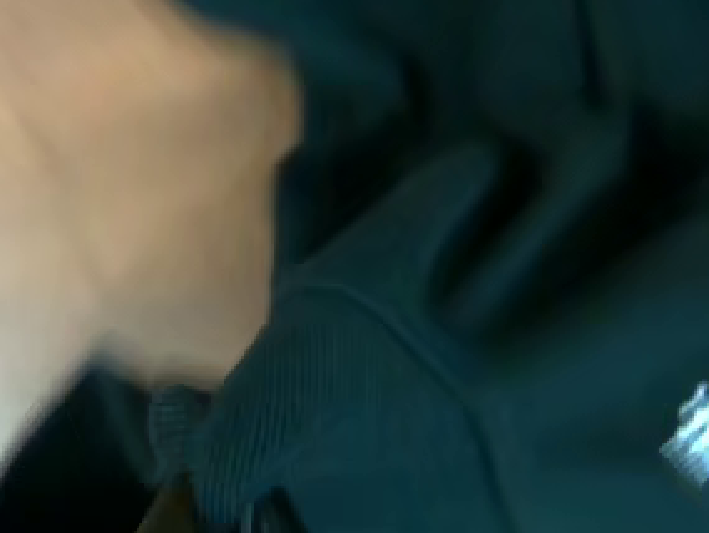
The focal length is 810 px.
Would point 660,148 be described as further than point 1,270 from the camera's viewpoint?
Yes

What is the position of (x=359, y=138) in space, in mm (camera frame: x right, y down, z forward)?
(1, -49, 310)

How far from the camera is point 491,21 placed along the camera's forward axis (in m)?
0.322

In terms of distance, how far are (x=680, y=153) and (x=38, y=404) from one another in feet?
0.833

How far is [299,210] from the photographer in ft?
0.990

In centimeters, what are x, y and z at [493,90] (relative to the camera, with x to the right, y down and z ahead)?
(5.2, -6.8, 31.9)

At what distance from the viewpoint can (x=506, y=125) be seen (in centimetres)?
31.5

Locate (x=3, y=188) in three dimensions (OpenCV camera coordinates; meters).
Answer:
(-0.135, -0.030, 0.293)

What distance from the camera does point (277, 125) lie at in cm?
30.8

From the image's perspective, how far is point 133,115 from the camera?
0.990 feet

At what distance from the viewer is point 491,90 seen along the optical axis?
1.047 ft

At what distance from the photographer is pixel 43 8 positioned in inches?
11.85

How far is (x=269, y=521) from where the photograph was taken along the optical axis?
7.7 centimetres

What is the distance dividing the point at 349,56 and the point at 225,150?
2.39 inches

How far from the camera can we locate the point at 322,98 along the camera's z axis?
311 mm

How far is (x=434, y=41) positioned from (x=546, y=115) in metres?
0.051

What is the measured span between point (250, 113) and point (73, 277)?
0.092 metres

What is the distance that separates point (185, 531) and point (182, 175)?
240mm

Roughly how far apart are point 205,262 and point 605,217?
5.66 inches
